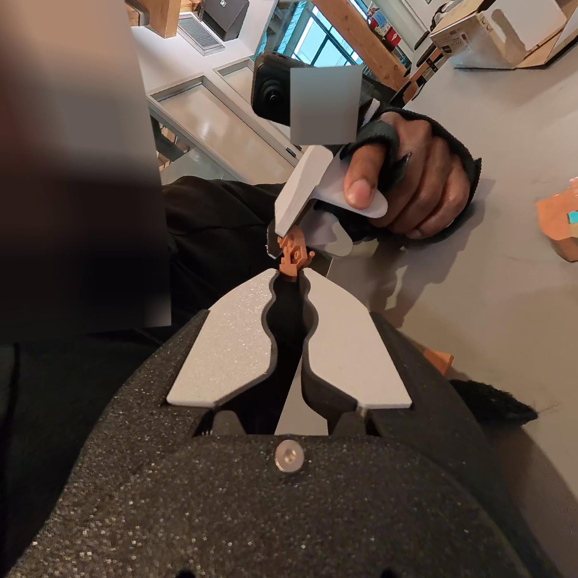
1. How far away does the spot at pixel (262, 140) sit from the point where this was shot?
About 3.2 meters
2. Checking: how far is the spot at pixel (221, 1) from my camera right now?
About 3.1 meters
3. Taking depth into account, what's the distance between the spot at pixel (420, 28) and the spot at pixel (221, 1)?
About 3.8 meters
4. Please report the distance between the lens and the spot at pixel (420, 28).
About 4.5 meters
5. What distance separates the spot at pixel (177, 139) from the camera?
About 2.8 meters
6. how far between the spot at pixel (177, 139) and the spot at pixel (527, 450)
About 3.5 meters
